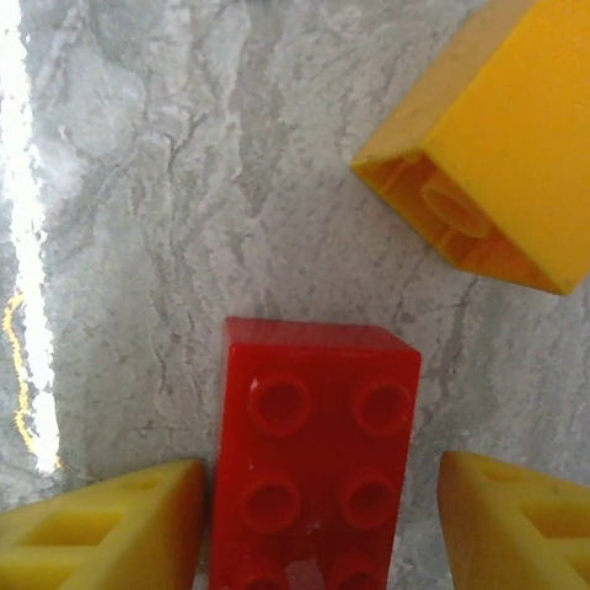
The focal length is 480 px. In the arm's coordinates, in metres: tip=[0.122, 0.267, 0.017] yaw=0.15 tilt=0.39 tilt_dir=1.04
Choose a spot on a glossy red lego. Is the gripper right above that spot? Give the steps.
Glossy red lego: pixel (314, 456)
Going straight down, the gripper lands at: (322, 477)
Gap right in the picture ~ -0.004 m
Gap up in the picture ~ 0.012 m
Picture right, in the arm's axes = (cos(yaw), sin(yaw)) = (cos(0.15), sin(0.15)) = (0.989, 0.149)
Picture up, in the arm's axes = (-sin(yaw), cos(yaw)) = (-0.149, 0.989)
Move = gap right * picture right + gap up * picture up = -0.004 * (0.989, 0.149) + 0.012 * (-0.149, 0.989) = (-0.006, 0.011) m
Goal = tip + move = (0.122, 0.267) + (-0.006, 0.011) = (0.116, 0.278) m
Length of the move = sqrt((-0.006)**2 + 0.011**2) = 0.013 m
Lined up (within 0.02 m)? 0.013 < 0.02, so yes
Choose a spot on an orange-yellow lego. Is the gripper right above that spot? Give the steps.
Orange-yellow lego: pixel (550, 137)
Going straight down, the gripper lands at: (322, 477)
Gap right in the picture ~ 0.025 m
Gap up in the picture ~ 0.059 m
Picture right, in the arm's axes = (cos(yaw), sin(yaw)) = (cos(0.15), sin(0.15)) = (0.989, 0.149)
Picture up, in the arm's axes = (-sin(yaw), cos(yaw)) = (-0.149, 0.989)
Move = gap right * picture right + gap up * picture up = 0.025 * (0.989, 0.149) + 0.059 * (-0.149, 0.989) = (0.016, 0.062) m
Goal = tip + move = (0.122, 0.267) + (0.016, 0.062) = (0.138, 0.329) m
Length of the move = sqrt(0.016**2 + 0.062**2) = 0.064 m
Lined up (within 0.02 m)? 0.064 >= 0.02, so no
